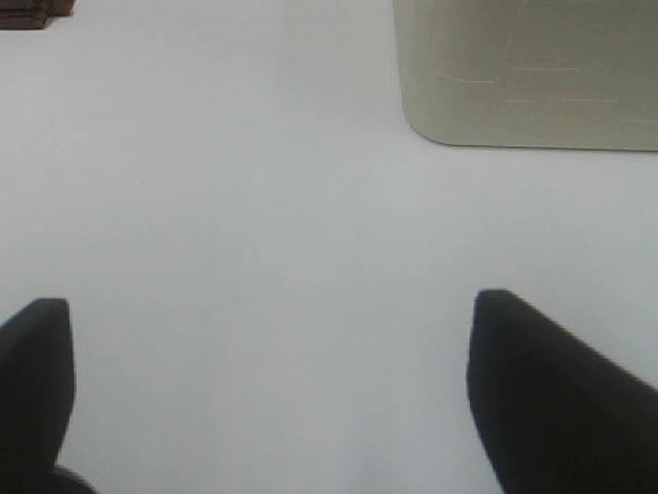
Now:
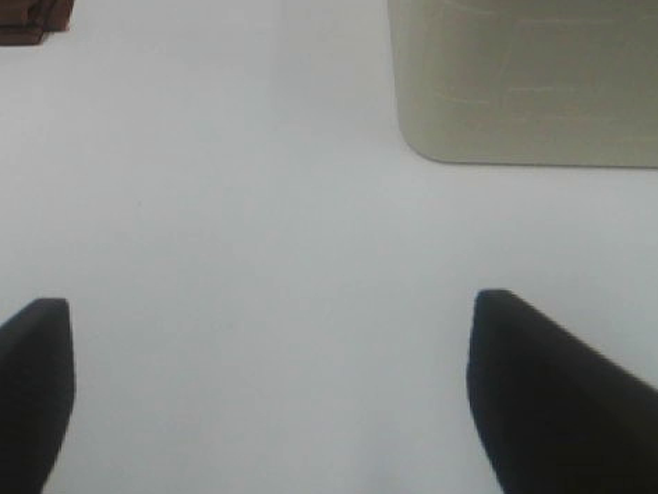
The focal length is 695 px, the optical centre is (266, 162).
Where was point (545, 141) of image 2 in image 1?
[549, 125]
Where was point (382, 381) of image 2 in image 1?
[385, 359]
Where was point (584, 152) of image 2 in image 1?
[588, 137]
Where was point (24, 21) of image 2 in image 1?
[28, 6]
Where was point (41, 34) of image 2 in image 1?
[45, 18]
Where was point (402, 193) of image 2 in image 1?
[405, 176]
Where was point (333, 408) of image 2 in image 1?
[336, 385]
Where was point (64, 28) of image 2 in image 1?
[69, 13]
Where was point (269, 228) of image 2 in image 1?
[272, 209]
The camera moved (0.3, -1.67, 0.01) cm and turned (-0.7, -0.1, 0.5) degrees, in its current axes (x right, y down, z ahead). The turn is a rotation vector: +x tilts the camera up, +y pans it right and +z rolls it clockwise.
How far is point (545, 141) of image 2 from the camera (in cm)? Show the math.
In image 1: (549, 125)
Lens distortion: small
Corrected for the turn = (549, 125) rotated by (0.7, 0.1, -0.5) degrees = (550, 114)
Disparity in y = 114 - 141 = -27 px
Pixels from centre = 114 - 162 = -48 px
Depth = (focal length * move down - pixels from centre * move ahead) / disparity = (695 * (-1.67) - (-48) * 0.01) / (-27) = (-1160.65 - (-0.48)) / (-27) = -1160.17 / (-27) = 43.0 cm
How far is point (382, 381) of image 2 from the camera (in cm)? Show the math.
In image 1: (385, 359)
Lens distortion: small
Corrected for the turn = (385, 359) rotated by (0.7, 0.1, -0.5) degrees = (388, 349)
Disparity in y = 349 - 381 = -32 px
Pixels from centre = 349 - 162 = 187 px
Depth = (focal length * move down - pixels from centre * move ahead) / disparity = (695 * (-1.67) - 187 * 0.01) / (-32) = (-1160.65 - 1.87) / (-32) = -1162.52 / (-32) = 36.3 cm
